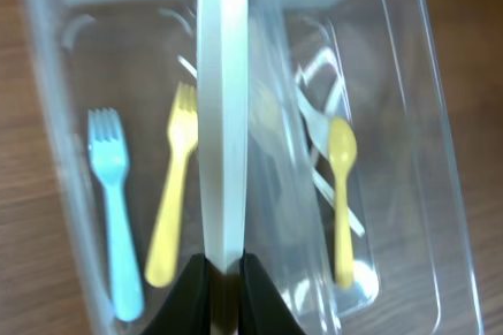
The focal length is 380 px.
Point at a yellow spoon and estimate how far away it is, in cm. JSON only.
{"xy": [343, 143], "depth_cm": 33.9}
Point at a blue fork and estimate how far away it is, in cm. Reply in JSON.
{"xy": [107, 155], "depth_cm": 27.7}
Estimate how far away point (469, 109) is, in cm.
43.4
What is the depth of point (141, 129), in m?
0.298
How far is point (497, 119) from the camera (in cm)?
45.1
